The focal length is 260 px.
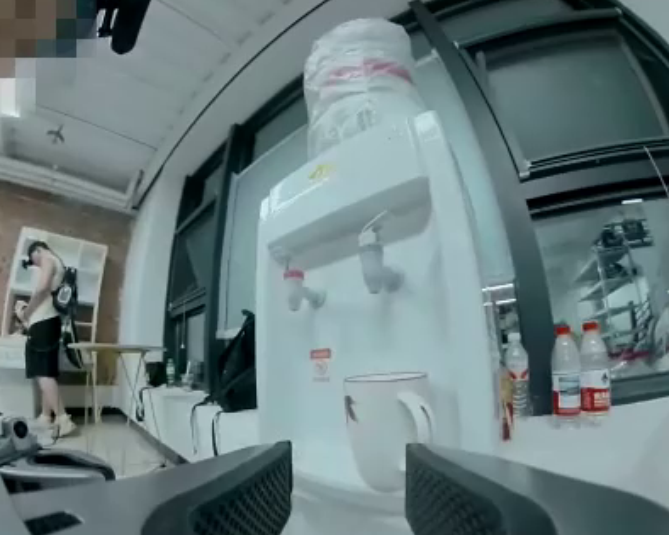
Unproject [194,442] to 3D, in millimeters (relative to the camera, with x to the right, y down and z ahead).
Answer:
(-658, 776, 913)

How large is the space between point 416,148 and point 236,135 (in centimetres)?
241.8

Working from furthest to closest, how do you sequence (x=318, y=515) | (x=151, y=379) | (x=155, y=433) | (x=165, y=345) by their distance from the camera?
(x=165, y=345) → (x=151, y=379) → (x=155, y=433) → (x=318, y=515)

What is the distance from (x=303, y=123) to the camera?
176.8 centimetres

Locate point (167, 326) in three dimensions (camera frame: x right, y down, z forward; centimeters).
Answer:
(-157.9, 50.7, 211.2)

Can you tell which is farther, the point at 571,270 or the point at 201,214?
the point at 201,214

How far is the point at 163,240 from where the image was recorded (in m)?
2.366

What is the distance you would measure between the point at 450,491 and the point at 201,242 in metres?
2.410

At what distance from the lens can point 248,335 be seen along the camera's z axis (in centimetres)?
107.4

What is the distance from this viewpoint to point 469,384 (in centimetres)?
18.0

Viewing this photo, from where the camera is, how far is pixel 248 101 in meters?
2.052

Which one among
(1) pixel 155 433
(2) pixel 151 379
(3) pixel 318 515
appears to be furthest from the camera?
(2) pixel 151 379

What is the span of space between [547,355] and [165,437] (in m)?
1.845

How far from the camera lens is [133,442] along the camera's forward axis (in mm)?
1277

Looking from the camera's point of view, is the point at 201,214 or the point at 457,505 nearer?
the point at 457,505

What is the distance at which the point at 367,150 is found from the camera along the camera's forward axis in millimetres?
313

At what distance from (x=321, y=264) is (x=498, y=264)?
65.9 cm

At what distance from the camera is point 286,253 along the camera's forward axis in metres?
0.388

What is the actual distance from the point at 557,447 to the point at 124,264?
12.889ft

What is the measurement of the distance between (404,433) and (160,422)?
1738mm

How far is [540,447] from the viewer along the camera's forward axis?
1.035 ft

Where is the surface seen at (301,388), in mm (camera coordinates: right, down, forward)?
(-46, 161, 317)
